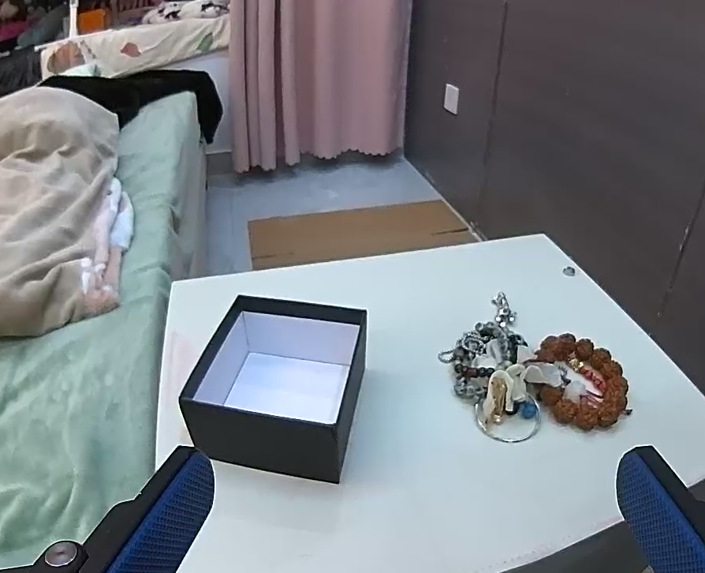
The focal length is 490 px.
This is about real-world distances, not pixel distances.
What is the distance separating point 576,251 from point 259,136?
1222 mm

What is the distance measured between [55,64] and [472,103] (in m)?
1.53

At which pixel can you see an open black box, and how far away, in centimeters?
(280, 387), 37.1 centimeters

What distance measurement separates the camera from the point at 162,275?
0.55 metres

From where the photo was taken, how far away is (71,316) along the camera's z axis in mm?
440

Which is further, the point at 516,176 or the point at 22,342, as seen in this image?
the point at 516,176

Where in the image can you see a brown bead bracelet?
(591, 383)

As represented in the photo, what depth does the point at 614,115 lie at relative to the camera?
0.81 metres

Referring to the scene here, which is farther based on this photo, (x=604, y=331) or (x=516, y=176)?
(x=516, y=176)

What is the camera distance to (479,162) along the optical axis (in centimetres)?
139.9

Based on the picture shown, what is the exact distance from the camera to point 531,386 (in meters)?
0.36

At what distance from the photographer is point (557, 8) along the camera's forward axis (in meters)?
0.91

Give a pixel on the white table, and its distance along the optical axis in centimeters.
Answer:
[408, 515], 27.6 centimeters

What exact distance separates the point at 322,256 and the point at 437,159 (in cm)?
62.7

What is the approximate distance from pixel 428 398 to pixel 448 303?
0.415ft

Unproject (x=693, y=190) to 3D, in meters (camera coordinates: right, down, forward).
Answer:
(0.560, -0.169, 0.652)

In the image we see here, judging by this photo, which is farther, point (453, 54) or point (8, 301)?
point (453, 54)

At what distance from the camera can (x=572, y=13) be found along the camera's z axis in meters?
0.86

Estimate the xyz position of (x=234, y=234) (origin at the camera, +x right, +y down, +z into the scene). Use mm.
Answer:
(-375, -163, 1501)

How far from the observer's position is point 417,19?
167.6 cm
